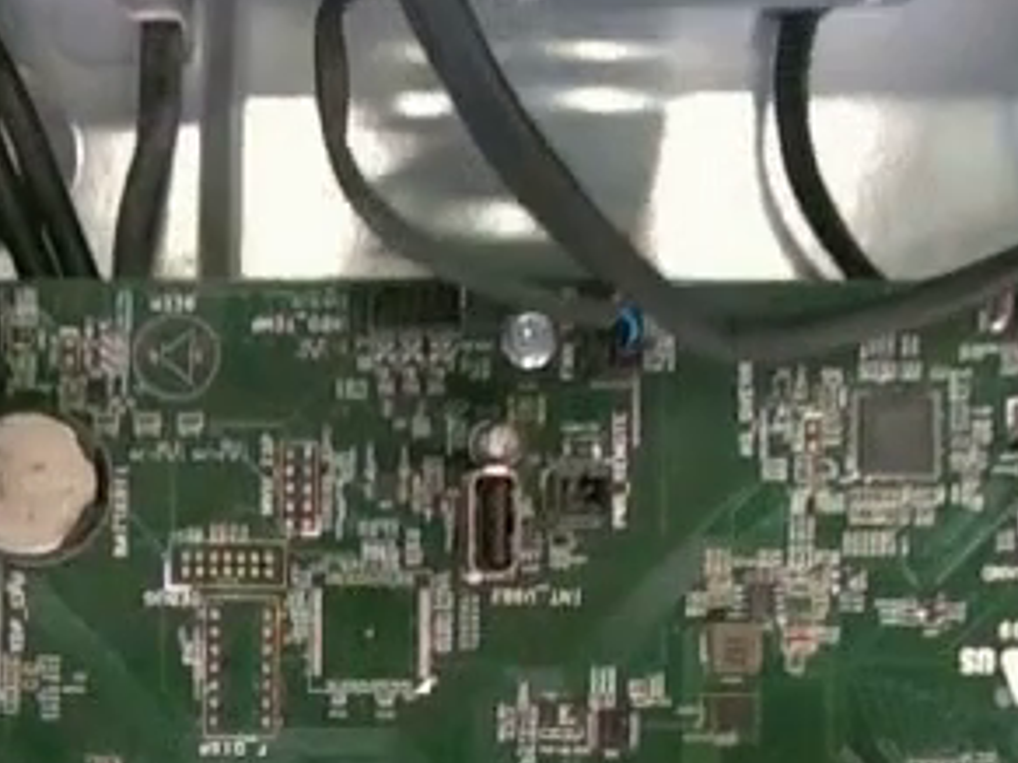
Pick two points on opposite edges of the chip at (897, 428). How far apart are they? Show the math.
Actual size ≈ 1.3 cm
Edge pixels: (897, 386), (897, 477)
Size in the image = 477 − 386 = 91 px
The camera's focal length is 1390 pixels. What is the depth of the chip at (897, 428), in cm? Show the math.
Depth = focal length × actual size ÷ size in the image = 1390 × 1.3 ÷ 91 = 19.9 cm
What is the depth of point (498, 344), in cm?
19.8
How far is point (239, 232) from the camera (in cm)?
21.4
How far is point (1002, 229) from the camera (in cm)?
20.8
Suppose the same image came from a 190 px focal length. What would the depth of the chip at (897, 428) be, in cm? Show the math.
Depth = focal length × actual size ÷ size in the image = 190 × 1.3 ÷ 91 = 2.7 cm
